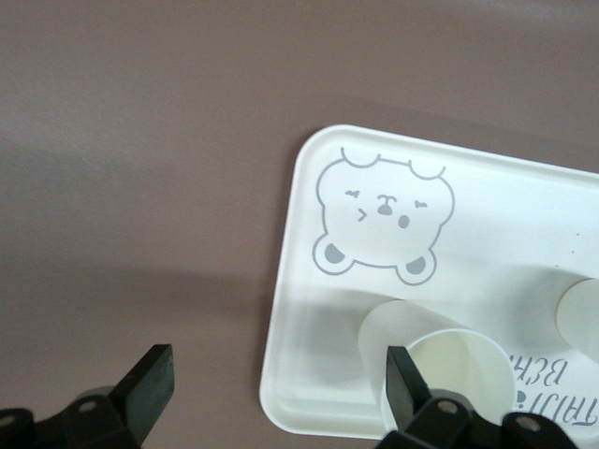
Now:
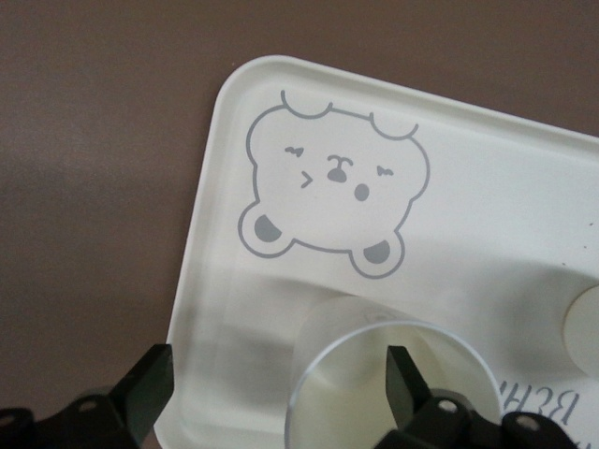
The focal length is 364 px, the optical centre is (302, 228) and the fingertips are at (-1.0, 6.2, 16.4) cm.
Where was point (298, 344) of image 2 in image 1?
[362, 337]
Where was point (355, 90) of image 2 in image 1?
[397, 145]
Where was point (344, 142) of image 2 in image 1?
[390, 184]
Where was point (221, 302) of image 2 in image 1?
[302, 310]
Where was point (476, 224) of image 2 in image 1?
[490, 239]
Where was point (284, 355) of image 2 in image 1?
[351, 345]
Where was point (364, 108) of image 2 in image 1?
[404, 157]
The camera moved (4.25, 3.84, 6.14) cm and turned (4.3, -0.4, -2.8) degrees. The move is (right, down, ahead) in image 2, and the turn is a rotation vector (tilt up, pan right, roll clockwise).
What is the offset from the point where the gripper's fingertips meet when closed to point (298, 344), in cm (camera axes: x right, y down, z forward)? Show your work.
In image 1: (362, 337)
Lens distortion: small
With the camera's turn undone = (362, 337) rotated by (-4.3, 0.4, 2.8) degrees = (360, 371)
Disparity in x = 360 - 298 = 62 px
Pixels from centre = 360 - 302 = 58 px
Depth = (focal length * move right - pixels from centre * move ahead) / disparity = (364 * 4.25 - 58 * 6.14) / 62 = (1547 - 356.12) / 62 = 1190.88 / 62 = 19.2 cm
Right of the camera = (x - centre x) * depth / focal length = (298 - 302) * 19.2 / 364 = -0.2 cm
Down from the camera = (y - centre y) * depth / focal length = (344 - 228) * 19.2 / 364 = 6.1 cm
From the fingertips = (right, down, depth) - fingertips = (-0.2, 6.1, 19.2) - (-1.0, 6.2, 16.4) = (0.8, -0.1, 2.8) cm
Would closing now pinch that exact spot? no
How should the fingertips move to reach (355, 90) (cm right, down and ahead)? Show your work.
In image 1: (397, 145)
Lens distortion: small
With the camera's turn undone = (397, 145) rotated by (-4.3, 0.4, 2.8) degrees = (402, 178)
Disparity in y = 178 - 90 = 88 px
Pixels from centre = 178 - 228 = -50 px
Depth = (focal length * move down - pixels from centre * move ahead) / disparity = (364 * 3.84 - (-50) * 6.14) / 88 = (1397.76 - (-307)) / 88 = 1704.76 / 88 = 19.4 cm
Right of the camera = (x - centre x) * depth / focal length = (355 - 302) * 19.4 / 364 = 2.8 cm
Down from the camera = (y - centre y) * depth / focal length = (90 - 228) * 19.4 / 364 = -7.4 cm
From the fingertips = (right, down, depth) - fingertips = (2.8, -7.4, 19.4) - (-1.0, 6.2, 16.4) = (3.8, -13.6, 3.0) cm
Would closing now pinch that exact spot? no
